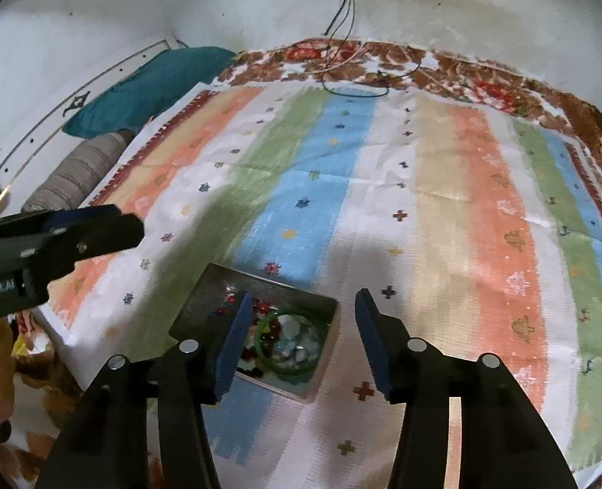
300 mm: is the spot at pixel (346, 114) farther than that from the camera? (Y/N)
Y.
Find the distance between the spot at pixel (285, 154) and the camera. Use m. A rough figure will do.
The camera is 0.46 m from the spot at pixel (285, 154).
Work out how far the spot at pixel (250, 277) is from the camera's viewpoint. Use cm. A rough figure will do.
Approximately 25 cm.
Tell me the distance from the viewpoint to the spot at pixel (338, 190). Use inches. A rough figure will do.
It's 15 in away.
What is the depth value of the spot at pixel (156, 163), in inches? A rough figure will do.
About 20 in from the camera.
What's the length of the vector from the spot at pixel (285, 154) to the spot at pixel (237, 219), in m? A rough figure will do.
Approximately 0.17 m.
